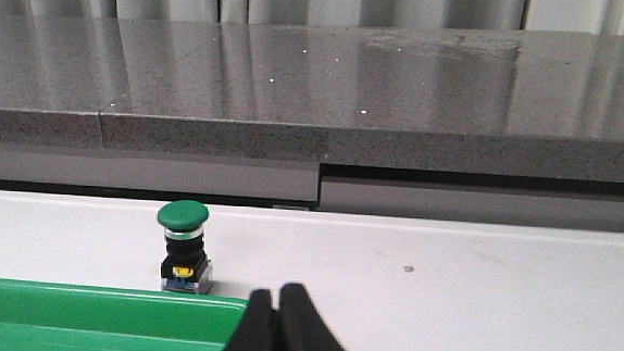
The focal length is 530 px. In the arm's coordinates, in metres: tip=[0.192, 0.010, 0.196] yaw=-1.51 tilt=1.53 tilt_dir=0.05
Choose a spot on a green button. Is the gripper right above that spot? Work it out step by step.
Green button: pixel (181, 215)
Where the gripper would land: below the picture
Error right in the picture ~ -0.071 m
Error up in the picture ~ 0.257 m
Picture right, in the arm's axes = (cos(yaw), sin(yaw)) = (cos(-1.51), sin(-1.51)) = (0.061, -0.998)
Picture up, in the arm's axes = (-sin(yaw), cos(yaw)) = (0.998, 0.061)
Move = error right * picture right + error up * picture up = -0.071 * (0.061, -0.998) + 0.257 * (0.998, 0.061) = (0.252, 0.087) m
Target = tip + move = (0.192, 0.010) + (0.252, 0.087) = (0.444, 0.097) m
Length of the move = sqrt(0.252**2 + 0.087**2) = 0.267 m
Lined up (within 0.02 m)? 0.267 >= 0.02, so no
